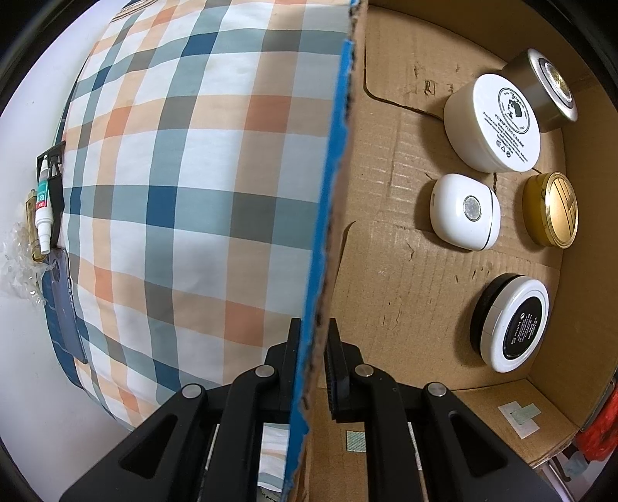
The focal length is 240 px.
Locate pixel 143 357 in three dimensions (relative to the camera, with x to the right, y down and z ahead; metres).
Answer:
(-0.158, 0.091, 0.169)

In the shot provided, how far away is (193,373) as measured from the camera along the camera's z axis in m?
0.168

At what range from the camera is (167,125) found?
0.134 m

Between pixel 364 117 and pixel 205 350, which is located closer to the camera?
pixel 364 117

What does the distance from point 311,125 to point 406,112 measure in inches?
2.58

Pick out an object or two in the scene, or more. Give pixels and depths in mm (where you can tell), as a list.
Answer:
- white cream jar (493,124)
- white case (466,211): 115 mm
- plaid bedspread (185,193): 143 mm
- black-and-white jar (510,323): 112 mm
- cardboard box (328,216)
- gold tin (550,211)

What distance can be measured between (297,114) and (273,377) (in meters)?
0.148

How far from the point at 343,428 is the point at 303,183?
0.152 metres

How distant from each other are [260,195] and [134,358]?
198 millimetres

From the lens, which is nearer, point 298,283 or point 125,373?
point 298,283

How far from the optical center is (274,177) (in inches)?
5.54

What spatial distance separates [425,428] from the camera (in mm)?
58

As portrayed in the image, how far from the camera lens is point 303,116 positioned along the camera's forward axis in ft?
0.437

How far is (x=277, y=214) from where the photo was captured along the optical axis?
0.145 meters

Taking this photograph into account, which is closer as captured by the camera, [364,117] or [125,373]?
[364,117]

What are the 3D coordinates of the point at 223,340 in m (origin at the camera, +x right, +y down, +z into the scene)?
(-0.065, 0.058, 0.161)

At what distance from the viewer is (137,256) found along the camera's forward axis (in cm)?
15.2

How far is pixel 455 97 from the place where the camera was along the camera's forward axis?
0.107 meters
